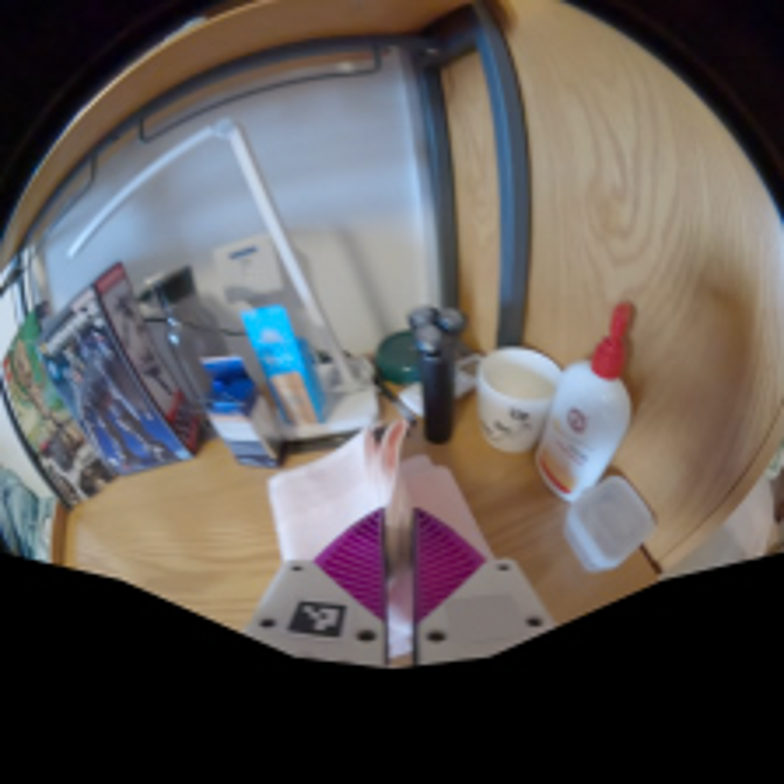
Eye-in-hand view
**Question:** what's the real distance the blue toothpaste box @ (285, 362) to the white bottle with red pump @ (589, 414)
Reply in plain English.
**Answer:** The real-world distance between the blue toothpaste box @ (285, 362) and the white bottle with red pump @ (589, 414) is approximately 12.1 in.

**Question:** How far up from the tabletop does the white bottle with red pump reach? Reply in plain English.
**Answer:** As it sits, the white bottle with red pump is 6.9 in tall.

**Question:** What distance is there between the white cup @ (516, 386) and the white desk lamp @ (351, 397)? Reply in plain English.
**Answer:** The distance separating the white cup @ (516, 386) and the white desk lamp @ (351, 397) is roughly 8.5 in.

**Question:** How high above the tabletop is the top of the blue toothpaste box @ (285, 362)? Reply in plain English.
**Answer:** Measured up from the tabletop, the highest point of the blue toothpaste box @ (285, 362) is at 7.1 in.

